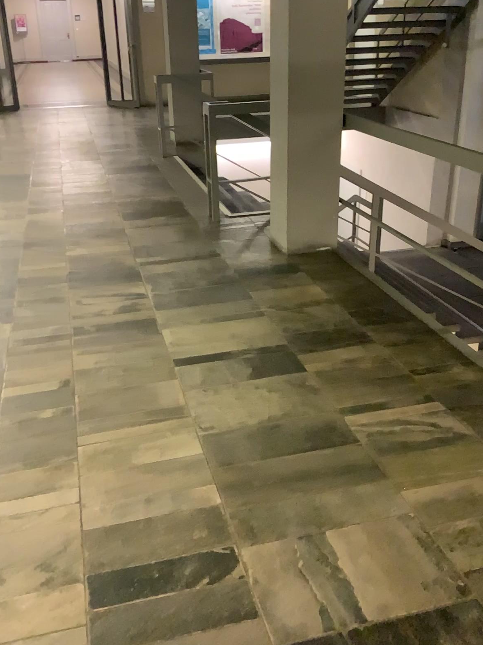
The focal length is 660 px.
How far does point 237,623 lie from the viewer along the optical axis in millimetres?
1745

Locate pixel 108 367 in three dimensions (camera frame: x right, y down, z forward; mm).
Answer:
(-619, 208, 3045)

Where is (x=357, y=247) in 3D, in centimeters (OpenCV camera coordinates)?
(76, -49, 426)

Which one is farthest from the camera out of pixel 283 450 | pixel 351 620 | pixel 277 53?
pixel 277 53

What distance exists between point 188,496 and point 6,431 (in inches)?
33.3

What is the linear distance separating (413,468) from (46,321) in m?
2.10

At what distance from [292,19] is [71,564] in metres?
3.25

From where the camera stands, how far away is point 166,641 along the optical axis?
5.57 ft

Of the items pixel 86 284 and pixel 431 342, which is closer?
pixel 431 342

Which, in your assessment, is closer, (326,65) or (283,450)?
(283,450)

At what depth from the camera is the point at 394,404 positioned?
8.91 feet

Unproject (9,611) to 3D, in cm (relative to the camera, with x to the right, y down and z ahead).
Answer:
(-63, 78, 180)

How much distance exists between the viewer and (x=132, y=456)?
2425 millimetres

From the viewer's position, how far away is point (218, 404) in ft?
9.00

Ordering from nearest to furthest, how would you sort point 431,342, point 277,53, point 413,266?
point 431,342 → point 413,266 → point 277,53

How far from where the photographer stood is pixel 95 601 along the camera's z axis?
1820 mm

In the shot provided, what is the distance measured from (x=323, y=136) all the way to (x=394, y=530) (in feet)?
9.36

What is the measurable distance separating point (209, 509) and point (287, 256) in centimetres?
252

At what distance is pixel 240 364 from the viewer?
3050 millimetres

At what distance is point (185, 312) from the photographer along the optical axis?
11.8 feet

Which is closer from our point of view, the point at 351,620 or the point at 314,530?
the point at 351,620

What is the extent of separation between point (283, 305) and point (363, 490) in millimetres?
1592

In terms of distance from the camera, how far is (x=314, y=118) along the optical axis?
4146 millimetres
